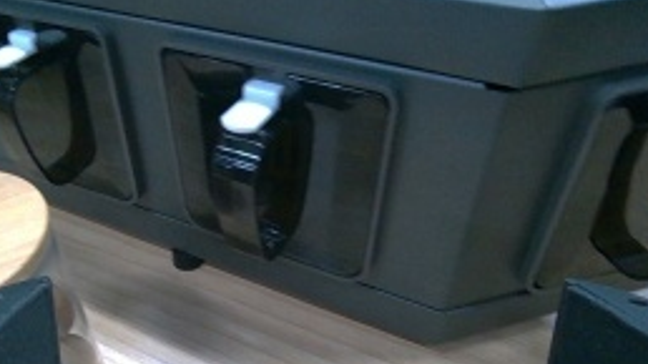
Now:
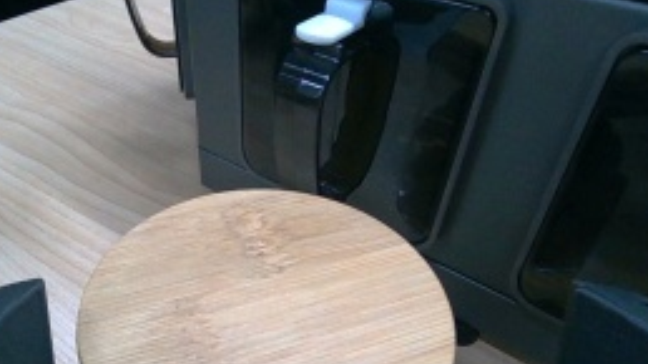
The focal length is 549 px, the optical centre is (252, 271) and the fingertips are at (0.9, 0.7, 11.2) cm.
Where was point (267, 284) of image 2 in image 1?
out of view
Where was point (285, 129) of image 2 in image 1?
[0, 131]
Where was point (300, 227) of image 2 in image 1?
out of view
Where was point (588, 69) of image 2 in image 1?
[152, 67]
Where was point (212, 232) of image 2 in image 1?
out of view
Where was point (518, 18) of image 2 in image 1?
[116, 37]
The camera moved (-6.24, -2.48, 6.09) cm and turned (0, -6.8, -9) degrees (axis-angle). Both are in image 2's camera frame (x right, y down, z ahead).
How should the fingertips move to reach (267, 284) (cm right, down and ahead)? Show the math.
Match in image 1: out of view, so can't triangulate
Depth ≈ 8.5 cm
Right of the camera = (x − centre x) × depth ÷ focal length = (267 − 252) × 8.5 ÷ 549 = 0.2 cm
Down from the camera = (y − centre y) × depth ÷ focal length = (284 − 271) × 8.5 ÷ 549 = 0.2 cm
Offset = (right, down, depth) − fingertips = (0.2, 0.2, 8.5) − (0.9, 0.7, 11.2) = (-0.7, -0.5, -2.7) cm
Would closing now pinch that exact spot? maybe
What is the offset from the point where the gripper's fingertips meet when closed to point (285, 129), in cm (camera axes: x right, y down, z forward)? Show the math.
Match in image 1: (0, 131)
Lens distortion: small
Without the rotation = (0, 131) rotated by (0, 6.8, 9) degrees = (98, 106)
Shift in x = 98 − 285 = -187 px
Pixels from centre = 98 − 252 = -154 px
Depth = (focal length × move right − pixels from centre × move ahead) ÷ shift = (549 × (-6.24) − (-154) × 6.09) ÷ (-187) = (-3425.76 − (-937.86)) ÷ (-187) = -2487.9 ÷ (-187) = 13.3 cm
Right of the camera = (x − centre x) × depth ÷ focal length = (285 − 252) × 13.3 ÷ 549 = 0.8 cm
Down from the camera = (y − centre y) × depth ÷ focal length = (129 − 271) × 13.3 ÷ 549 = -3.4 cm
Offset = (right, down, depth) − fingertips = (0.8, -3.4, 13.3) − (0.9, 0.7, 11.2) = (-0.1, -4.1, 2.1) cm
Would closing now pinch that exact spot? no
